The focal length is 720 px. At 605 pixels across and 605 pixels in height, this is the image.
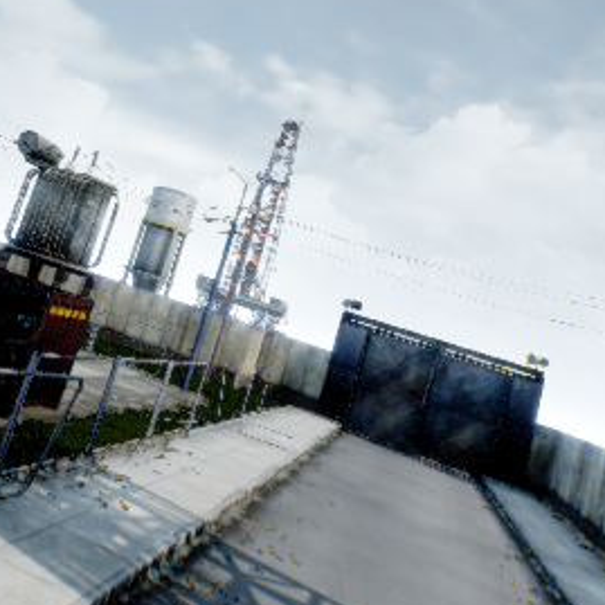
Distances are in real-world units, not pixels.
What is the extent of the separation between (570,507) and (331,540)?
845 inches

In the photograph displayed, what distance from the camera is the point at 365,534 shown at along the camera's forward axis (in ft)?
64.7

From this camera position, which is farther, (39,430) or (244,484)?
(244,484)

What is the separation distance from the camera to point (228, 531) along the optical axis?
50.4ft

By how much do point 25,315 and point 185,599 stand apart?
7.75 metres

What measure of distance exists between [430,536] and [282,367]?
23.2 m

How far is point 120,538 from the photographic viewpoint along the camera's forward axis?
39.3ft

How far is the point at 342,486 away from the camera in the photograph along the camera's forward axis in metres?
25.1

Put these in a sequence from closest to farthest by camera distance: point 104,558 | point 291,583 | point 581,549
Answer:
point 104,558 → point 291,583 → point 581,549

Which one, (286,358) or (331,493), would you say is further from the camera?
(286,358)

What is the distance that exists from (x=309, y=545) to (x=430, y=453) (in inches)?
1102

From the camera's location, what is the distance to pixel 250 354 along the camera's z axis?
43033 millimetres

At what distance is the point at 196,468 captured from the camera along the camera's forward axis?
1880cm

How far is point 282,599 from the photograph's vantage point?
12874 mm

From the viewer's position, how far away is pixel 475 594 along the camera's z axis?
17.9m

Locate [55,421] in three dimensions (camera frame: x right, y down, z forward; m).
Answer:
(-6.47, 2.97, 18.76)

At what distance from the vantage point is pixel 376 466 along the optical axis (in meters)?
32.8

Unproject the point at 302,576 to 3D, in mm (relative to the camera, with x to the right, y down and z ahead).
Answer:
(-181, 4733, 14425)

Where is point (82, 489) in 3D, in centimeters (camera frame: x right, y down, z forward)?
(-412, 330, 1365)

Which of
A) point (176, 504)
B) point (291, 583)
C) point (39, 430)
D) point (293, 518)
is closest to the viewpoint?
point (291, 583)

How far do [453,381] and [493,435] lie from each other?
330 centimetres

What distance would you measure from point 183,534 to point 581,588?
1284cm
